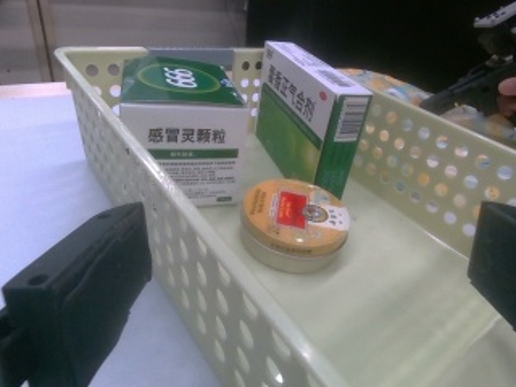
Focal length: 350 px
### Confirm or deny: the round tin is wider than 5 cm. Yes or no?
Yes

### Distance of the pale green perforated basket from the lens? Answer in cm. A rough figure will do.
19 cm

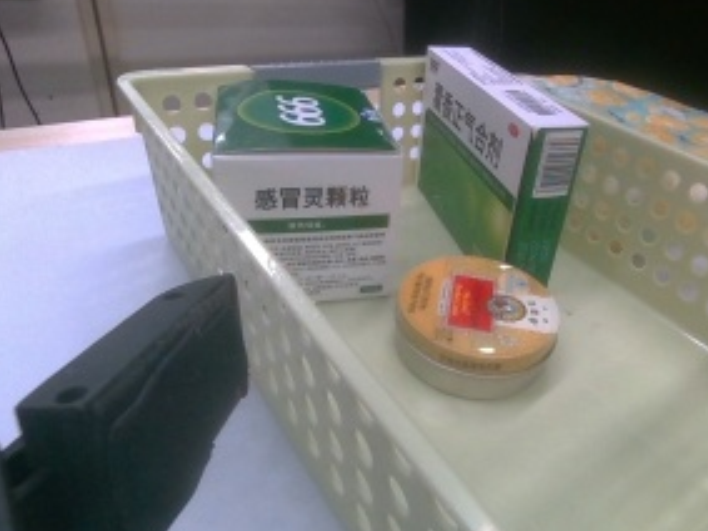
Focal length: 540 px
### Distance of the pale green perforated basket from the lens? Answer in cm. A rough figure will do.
20 cm

